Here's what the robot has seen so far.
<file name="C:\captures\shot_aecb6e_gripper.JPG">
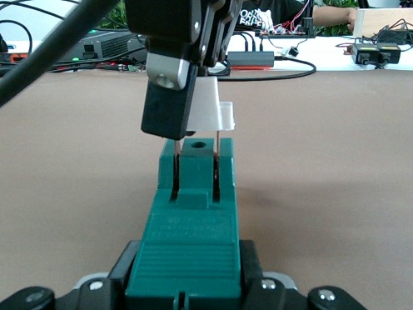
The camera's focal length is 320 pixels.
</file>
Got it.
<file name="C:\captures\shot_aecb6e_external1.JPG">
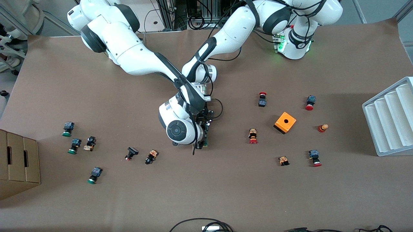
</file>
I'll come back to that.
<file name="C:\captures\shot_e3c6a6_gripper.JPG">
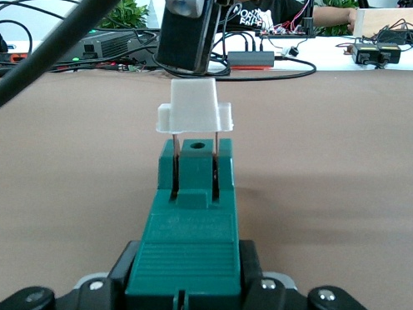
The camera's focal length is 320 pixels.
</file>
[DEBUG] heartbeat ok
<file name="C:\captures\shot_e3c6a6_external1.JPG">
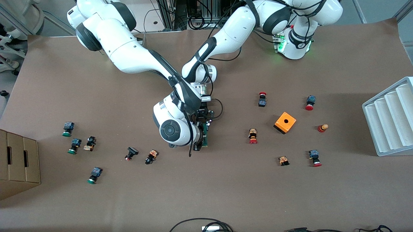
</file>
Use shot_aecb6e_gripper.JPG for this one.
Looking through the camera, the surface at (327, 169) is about twenty-six centimetres away.
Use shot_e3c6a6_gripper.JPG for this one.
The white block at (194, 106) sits sixteen centimetres from the camera.
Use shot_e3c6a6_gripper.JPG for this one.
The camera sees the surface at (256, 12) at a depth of one hundred fifty-six centimetres.
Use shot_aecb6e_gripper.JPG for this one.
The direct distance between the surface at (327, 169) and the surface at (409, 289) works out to twelve centimetres.
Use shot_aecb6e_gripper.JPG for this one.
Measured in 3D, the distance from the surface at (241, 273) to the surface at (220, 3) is twelve centimetres.
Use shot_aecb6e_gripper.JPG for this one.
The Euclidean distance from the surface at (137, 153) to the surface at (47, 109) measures twenty-one centimetres.
